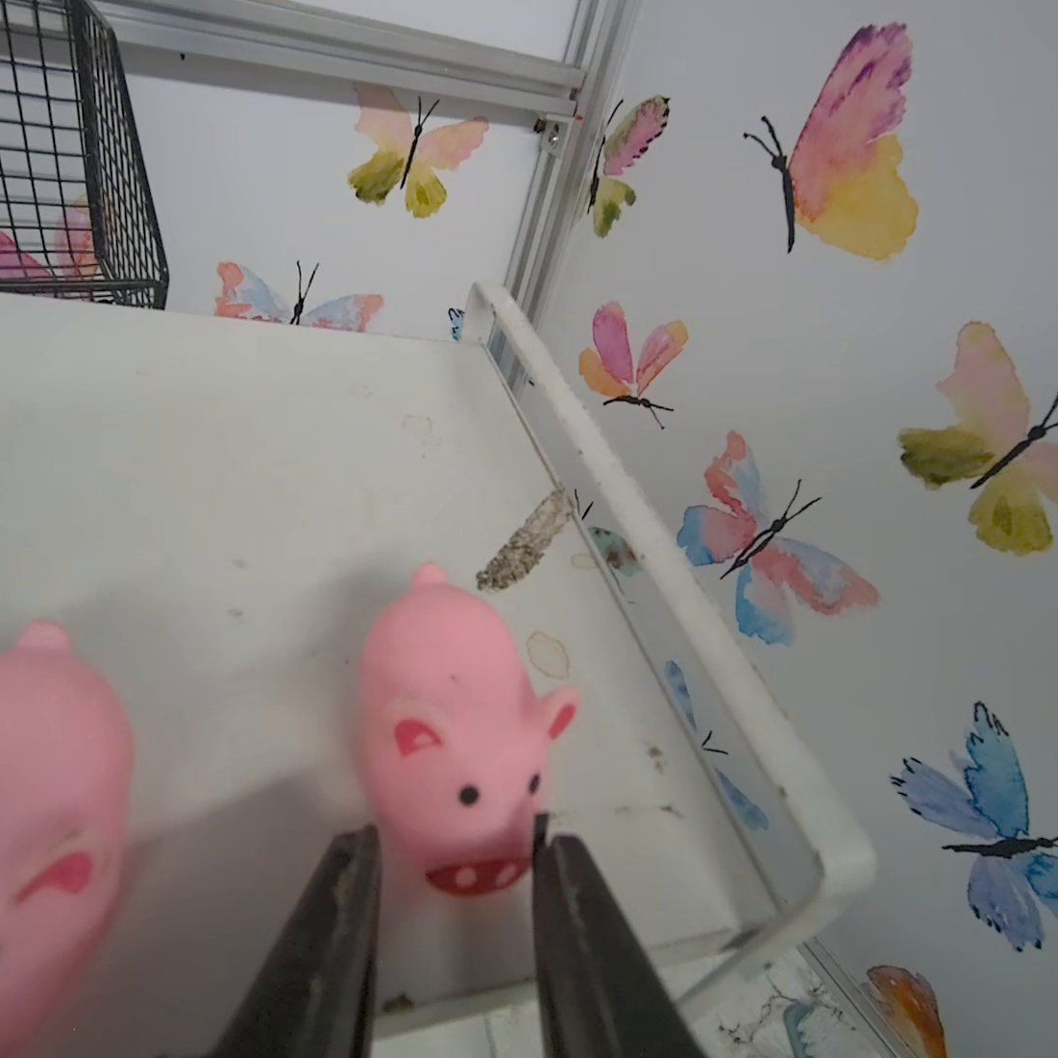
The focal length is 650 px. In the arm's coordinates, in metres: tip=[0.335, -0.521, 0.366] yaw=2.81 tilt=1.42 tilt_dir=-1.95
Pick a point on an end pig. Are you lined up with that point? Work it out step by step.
End pig: at (452, 713)
Going straight down, the gripper lands at: (450, 858)
Error right in the picture: about -0.004 m
Error up in the picture: about 0.011 m
Picture right, in the arm's axes = (cos(yaw), sin(yaw)) = (cos(2.81), sin(2.81)) = (-0.946, 0.326)
Picture up, in the arm's axes = (-sin(yaw), cos(yaw)) = (-0.326, -0.946)
Move = error right * picture right + error up * picture up = -0.004 * (-0.946, 0.326) + 0.011 * (-0.326, -0.946) = (0.000, -0.012) m
Goal = tip + move = (0.335, -0.521) + (0.000, -0.012) = (0.335, -0.533) m
Length of the move = sqrt(0.000^2 + (-0.012)^2) = 0.012 m
Lined up (within 0.02 m)? 0.012 < 0.02, so yes
